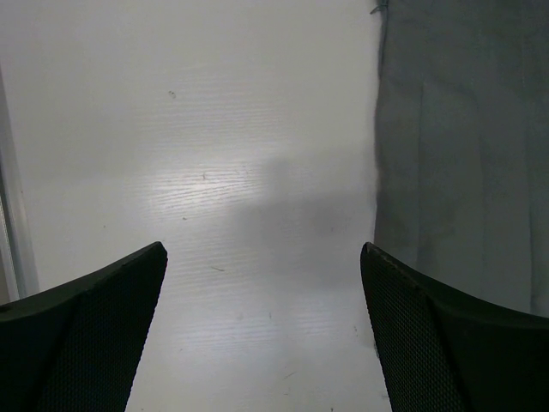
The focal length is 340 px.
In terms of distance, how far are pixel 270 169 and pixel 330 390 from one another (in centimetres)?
22.6

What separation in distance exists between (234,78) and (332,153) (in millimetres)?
114

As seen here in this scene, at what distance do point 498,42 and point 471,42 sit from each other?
25 mm

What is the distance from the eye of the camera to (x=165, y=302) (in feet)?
1.063

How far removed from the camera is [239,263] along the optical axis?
1.056 feet

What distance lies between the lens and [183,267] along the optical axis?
32.2 centimetres

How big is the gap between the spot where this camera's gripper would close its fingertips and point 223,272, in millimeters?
184

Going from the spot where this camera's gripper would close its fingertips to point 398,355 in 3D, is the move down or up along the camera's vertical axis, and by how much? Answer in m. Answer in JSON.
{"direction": "down", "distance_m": 0.027}

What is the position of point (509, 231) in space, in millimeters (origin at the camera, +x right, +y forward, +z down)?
(222, 316, 21)

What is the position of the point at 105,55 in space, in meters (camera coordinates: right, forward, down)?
(-0.155, 0.308, -0.142)

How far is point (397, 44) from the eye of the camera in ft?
1.001

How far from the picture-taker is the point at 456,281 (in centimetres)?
31.5

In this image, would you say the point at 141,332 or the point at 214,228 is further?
the point at 214,228

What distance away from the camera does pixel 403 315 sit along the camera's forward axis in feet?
0.316

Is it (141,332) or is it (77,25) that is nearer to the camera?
(141,332)

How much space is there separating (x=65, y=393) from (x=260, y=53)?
29.8 centimetres

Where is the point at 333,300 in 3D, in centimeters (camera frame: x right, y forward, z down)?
(5.7, 32.5, 8.8)

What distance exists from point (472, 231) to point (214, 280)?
24.8cm

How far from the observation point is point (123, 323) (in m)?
0.107

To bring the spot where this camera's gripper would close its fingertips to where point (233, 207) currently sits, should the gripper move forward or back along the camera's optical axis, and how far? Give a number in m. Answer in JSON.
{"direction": "forward", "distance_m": 0.169}

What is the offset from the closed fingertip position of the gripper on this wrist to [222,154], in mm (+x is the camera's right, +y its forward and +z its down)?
(-42, 165, -67)

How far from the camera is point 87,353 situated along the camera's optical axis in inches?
3.43

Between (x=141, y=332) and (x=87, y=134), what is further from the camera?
(x=87, y=134)

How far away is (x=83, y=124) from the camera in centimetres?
31.2

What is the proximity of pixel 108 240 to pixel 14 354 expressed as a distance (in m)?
0.279
